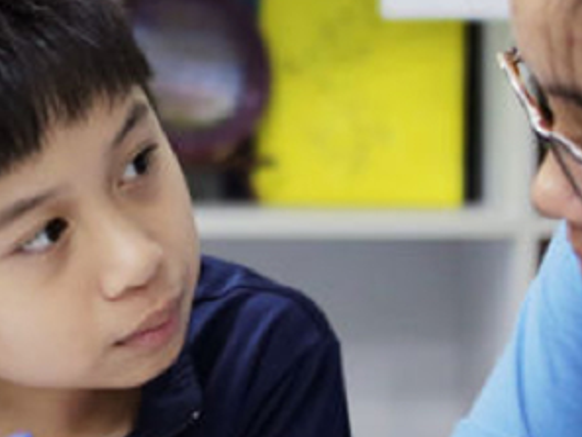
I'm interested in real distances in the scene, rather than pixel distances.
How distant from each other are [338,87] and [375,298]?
0.37 meters

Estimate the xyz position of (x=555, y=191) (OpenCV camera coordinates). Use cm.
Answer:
(14, -1, 69)

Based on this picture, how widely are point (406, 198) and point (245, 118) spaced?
9.2 inches

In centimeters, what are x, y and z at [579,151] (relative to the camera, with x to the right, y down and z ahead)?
(14, -3, 66)

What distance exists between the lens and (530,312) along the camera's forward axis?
2.79 ft

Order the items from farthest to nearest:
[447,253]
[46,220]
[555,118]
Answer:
[447,253] > [46,220] > [555,118]

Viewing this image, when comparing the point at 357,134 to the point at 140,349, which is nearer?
the point at 140,349

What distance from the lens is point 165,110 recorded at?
5.99ft

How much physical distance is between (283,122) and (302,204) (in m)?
0.11

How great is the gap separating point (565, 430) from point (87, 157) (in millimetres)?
345

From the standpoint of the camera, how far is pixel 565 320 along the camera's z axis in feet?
2.71

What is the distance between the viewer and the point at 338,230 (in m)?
1.63

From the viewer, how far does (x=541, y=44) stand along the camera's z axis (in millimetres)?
676

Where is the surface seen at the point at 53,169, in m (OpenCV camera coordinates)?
(-0.15, -0.03, 0.88)

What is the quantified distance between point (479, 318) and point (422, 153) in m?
0.24

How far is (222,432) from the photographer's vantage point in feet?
3.25

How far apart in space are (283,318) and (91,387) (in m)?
0.15

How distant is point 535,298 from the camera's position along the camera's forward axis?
855 mm

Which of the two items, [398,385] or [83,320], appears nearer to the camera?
[83,320]

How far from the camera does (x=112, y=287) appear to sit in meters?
0.86

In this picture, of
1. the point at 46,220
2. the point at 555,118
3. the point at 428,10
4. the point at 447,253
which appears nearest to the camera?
the point at 555,118

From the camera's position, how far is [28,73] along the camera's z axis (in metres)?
0.89

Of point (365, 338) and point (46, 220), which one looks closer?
point (46, 220)
